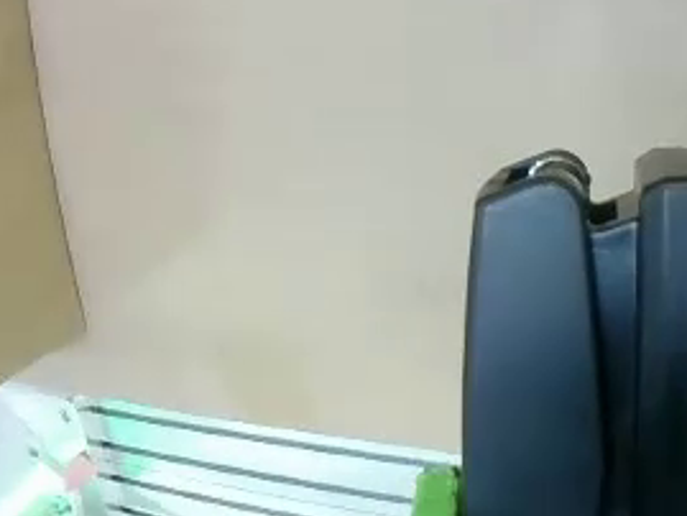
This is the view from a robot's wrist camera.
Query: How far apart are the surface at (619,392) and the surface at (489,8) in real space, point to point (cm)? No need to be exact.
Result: 20 cm
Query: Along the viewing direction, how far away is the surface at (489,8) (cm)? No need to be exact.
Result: 29 cm
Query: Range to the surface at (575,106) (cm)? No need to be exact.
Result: 29 cm
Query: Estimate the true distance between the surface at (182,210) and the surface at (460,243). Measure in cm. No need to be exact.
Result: 12 cm
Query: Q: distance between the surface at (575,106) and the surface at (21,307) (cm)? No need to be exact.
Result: 25 cm
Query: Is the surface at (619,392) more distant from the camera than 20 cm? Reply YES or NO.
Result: NO
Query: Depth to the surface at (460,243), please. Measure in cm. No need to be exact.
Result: 32 cm
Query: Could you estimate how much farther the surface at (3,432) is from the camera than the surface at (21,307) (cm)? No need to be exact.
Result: 27 cm
